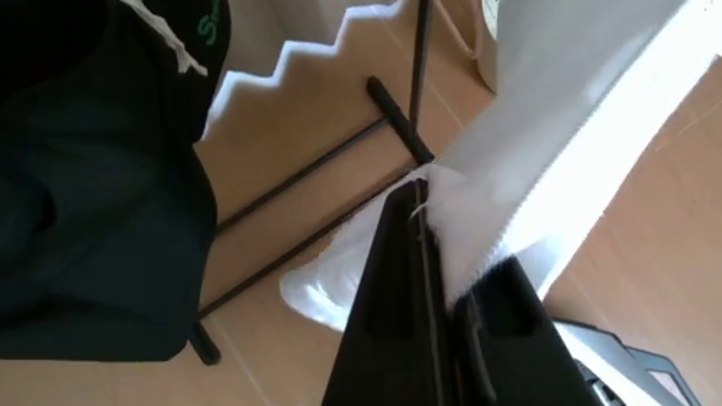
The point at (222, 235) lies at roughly 1.33m from the camera.
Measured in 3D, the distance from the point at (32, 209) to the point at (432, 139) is 1.10m.
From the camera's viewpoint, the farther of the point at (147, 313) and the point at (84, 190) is the point at (147, 313).
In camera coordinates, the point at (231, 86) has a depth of 1.41m.
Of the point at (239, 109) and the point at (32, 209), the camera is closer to the point at (32, 209).
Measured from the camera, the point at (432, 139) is 1.35m away.
